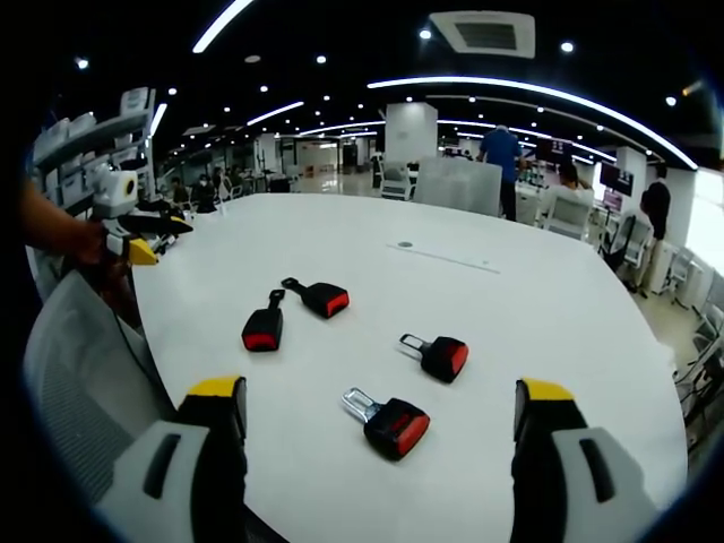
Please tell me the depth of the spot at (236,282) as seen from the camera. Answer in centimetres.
From where the picture was taken, the spot at (236,282) is about 45.5 centimetres away.

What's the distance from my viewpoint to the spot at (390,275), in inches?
From the lens, the spot at (390,275) is about 18.9 inches away.

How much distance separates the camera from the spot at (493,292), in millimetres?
The distance between the lens and the spot at (493,292) is 422 millimetres.

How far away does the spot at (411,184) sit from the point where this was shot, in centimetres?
The spot at (411,184) is at a depth of 303.3 centimetres.

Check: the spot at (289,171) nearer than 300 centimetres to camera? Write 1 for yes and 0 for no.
0

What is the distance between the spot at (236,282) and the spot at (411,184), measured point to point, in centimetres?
The distance of the spot at (236,282) from the spot at (411,184) is about 298.0 centimetres.

